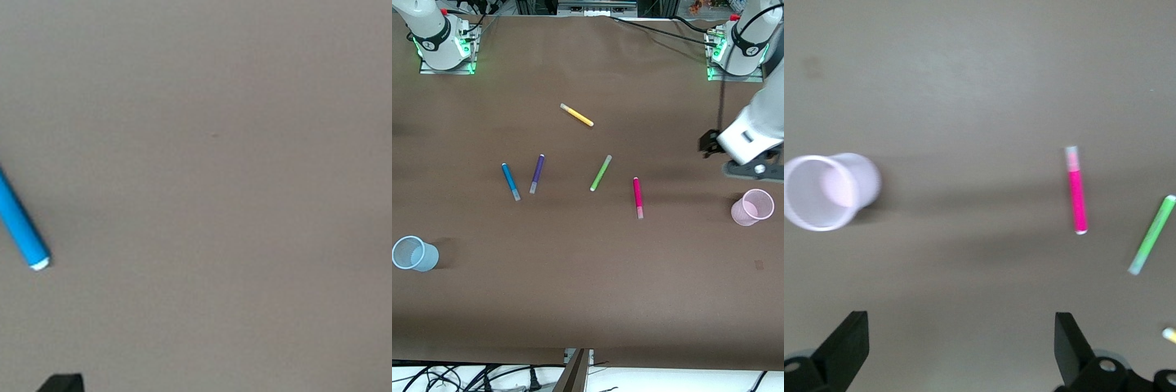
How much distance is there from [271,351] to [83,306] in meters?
0.163

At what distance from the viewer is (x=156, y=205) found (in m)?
0.535

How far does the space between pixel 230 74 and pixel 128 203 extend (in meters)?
0.135

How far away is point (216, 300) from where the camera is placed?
55.3 centimetres

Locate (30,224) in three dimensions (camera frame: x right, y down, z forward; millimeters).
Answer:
(-131, 23, 559)

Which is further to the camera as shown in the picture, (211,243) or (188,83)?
(211,243)

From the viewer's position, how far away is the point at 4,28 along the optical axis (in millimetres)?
511

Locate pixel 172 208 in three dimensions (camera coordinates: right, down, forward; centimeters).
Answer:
(-1.8, 1.0, 53.3)

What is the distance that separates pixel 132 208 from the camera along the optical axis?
540 mm

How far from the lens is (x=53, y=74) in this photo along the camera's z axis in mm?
515

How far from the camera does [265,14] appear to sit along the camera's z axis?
0.470 m

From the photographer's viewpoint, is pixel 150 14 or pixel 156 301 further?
pixel 156 301

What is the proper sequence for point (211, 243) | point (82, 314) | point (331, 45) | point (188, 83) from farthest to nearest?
point (82, 314), point (211, 243), point (188, 83), point (331, 45)

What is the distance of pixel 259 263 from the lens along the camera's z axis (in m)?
0.535

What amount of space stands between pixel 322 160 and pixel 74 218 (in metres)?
0.208

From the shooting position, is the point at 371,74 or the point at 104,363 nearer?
the point at 371,74

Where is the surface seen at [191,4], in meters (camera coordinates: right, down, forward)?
(-0.003, -0.142, 0.478)

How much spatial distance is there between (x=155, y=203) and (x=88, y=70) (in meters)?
0.115

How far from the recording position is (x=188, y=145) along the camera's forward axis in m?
0.514

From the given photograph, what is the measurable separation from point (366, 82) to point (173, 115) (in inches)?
5.93

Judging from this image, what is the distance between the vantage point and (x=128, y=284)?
56.3 centimetres

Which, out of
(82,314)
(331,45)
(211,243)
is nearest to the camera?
(331,45)

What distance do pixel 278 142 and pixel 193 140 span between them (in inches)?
2.60
